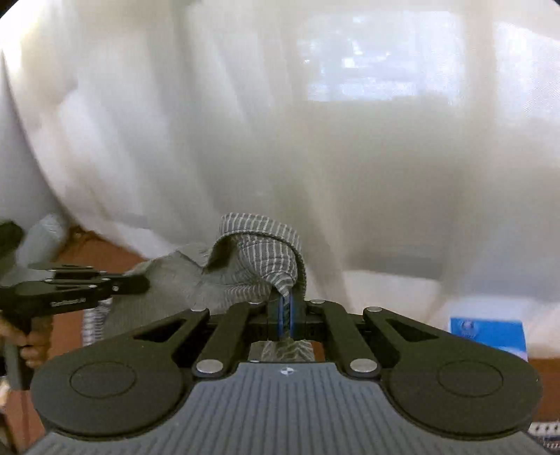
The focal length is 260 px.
Could you estimate how far the spot at pixel (341, 345) is from the camera? Roughly is fine.
66 millimetres.
From the viewpoint of this shot, is the spot at pixel (410, 177) under 90 millimetres away? (Y/N)
N.
Give me the range from the camera to the spot at pixel (236, 305). Roughly is fine.
95 millimetres.
Work out how far the spot at pixel (283, 304) is from the camera's viewpoint. Roughly is fine.
105 millimetres.
Say how far the spot at pixel (141, 215) is from the spot at pixel (267, 173). Roughly is fine.
339 millimetres.
The spot at pixel (141, 215) nearer to the lens than the spot at pixel (267, 173)? (Y/N)
N.
what is distance between the spot at pixel (236, 305) and the spot at pixel (283, 304)
Roughly is fine.
20 millimetres.
Estimate depth: the spot at pixel (369, 243). Roughly is fine.
244 millimetres.
